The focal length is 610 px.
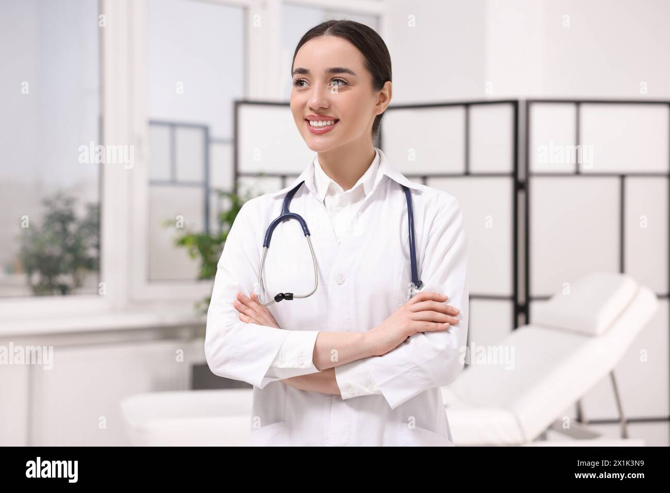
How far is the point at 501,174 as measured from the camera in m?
3.17

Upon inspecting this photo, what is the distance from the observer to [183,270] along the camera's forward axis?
12.2 feet

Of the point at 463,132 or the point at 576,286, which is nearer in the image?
the point at 576,286

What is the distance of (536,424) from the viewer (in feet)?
6.87

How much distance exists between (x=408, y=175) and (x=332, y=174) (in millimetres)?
2241

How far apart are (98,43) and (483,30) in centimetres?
222

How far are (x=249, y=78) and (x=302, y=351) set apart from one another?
10.1 ft

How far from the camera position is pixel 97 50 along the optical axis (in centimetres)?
344

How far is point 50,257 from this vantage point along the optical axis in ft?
11.0

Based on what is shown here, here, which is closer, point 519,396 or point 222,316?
point 222,316

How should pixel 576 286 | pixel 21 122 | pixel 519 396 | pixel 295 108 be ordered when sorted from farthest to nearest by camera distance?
1. pixel 21 122
2. pixel 576 286
3. pixel 519 396
4. pixel 295 108

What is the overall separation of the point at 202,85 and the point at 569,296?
7.94 ft

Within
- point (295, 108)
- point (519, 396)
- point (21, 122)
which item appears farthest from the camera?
point (21, 122)

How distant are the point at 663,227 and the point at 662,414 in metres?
0.99

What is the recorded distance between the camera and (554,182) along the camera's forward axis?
3.16 metres

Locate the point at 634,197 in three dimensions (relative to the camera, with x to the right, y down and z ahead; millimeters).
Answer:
(1551, -256, 3158)

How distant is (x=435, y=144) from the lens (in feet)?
11.1

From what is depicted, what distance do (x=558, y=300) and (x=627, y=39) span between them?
174 centimetres

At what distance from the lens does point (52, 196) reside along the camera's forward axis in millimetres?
3334

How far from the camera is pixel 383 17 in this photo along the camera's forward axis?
14.1ft

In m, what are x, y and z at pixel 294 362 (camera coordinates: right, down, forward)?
(-0.07, 0.21, 1.09)

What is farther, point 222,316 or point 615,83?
point 615,83

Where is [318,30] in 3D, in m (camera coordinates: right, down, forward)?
(-0.03, -0.40, 1.13)
